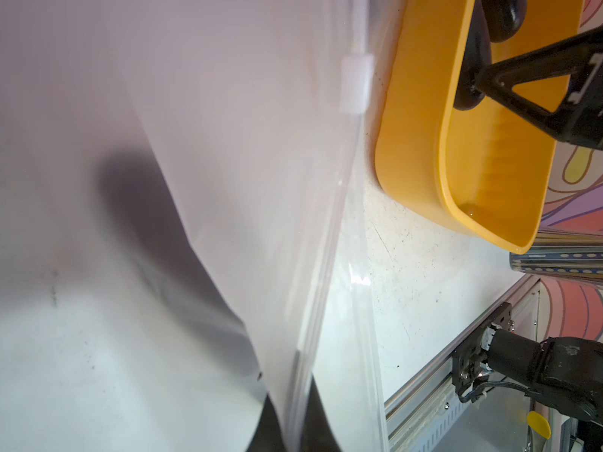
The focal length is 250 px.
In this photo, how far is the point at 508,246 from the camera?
0.269m

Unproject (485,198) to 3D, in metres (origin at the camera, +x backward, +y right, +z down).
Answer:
(-0.347, 0.244, -0.035)

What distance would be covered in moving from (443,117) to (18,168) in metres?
0.235

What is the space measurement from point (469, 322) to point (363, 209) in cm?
30.8

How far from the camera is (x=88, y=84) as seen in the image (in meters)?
0.110

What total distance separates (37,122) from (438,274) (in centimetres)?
38.1

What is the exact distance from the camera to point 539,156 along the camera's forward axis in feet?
1.039

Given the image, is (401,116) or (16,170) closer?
(16,170)

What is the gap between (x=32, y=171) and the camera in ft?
0.339

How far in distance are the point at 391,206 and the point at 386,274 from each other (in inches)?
2.59

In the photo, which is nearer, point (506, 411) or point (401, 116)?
point (401, 116)

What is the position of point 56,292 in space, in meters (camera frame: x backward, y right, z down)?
(-0.113, -0.115, 0.029)

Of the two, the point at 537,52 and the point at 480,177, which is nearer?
the point at 537,52

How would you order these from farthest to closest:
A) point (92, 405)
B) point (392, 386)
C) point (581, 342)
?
point (581, 342)
point (392, 386)
point (92, 405)

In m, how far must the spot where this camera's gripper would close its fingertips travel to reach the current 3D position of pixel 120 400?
0.110

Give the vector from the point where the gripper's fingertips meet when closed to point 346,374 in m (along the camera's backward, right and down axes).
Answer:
(-0.155, 0.048, 0.086)

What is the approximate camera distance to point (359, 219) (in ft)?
0.766

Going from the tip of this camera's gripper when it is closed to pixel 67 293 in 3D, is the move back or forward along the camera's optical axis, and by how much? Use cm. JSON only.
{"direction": "forward", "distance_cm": 2.0}

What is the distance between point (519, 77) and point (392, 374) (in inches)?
11.52

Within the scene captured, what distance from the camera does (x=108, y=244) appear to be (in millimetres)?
122

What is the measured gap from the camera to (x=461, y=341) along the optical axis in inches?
15.48

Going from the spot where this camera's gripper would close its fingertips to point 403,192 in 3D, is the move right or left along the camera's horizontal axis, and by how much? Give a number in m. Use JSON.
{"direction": "right", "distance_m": 0.093}

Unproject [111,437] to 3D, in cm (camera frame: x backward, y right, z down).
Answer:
(-13.4, -10.4, 10.8)

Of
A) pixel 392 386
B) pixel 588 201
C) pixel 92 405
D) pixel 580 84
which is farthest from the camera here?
pixel 588 201

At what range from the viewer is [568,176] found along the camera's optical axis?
0.533 meters

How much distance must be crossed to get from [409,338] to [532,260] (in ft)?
1.026

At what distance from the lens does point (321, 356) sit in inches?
8.97
